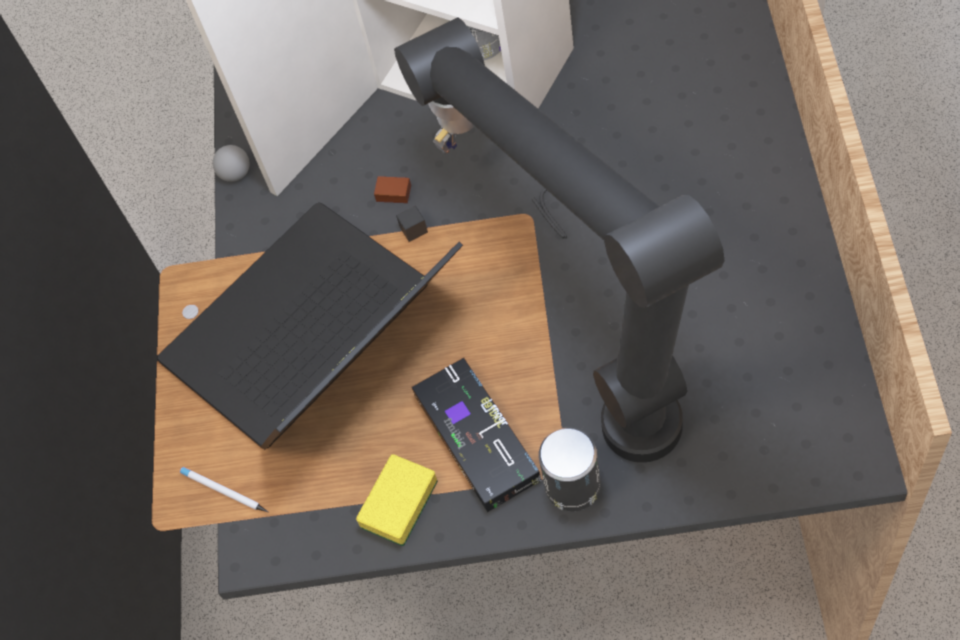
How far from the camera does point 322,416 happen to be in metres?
1.933

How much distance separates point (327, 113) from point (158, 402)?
1.699 ft

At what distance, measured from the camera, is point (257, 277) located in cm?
204.9

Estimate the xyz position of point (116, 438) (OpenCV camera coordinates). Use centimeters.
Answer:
(-67.3, 21.9, 254.7)

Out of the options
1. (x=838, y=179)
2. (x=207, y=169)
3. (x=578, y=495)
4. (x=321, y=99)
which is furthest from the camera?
(x=207, y=169)

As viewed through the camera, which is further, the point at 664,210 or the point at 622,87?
the point at 622,87

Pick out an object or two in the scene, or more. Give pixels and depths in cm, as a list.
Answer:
- block (392, 189): 208.8 cm

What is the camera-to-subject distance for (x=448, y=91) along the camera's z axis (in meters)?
1.684

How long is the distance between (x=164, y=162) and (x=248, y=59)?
152.3 cm

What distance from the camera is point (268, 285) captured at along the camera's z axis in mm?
2040

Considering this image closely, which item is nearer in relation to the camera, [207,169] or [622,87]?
[622,87]

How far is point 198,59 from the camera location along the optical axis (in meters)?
3.519

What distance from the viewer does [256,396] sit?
76.66 inches

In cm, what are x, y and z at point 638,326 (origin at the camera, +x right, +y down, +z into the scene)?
(17.3, 0.7, 150.2)

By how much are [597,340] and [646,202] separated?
0.560m

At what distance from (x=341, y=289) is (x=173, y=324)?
0.845ft

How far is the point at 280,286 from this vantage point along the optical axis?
2.036 metres

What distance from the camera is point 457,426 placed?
1.863m
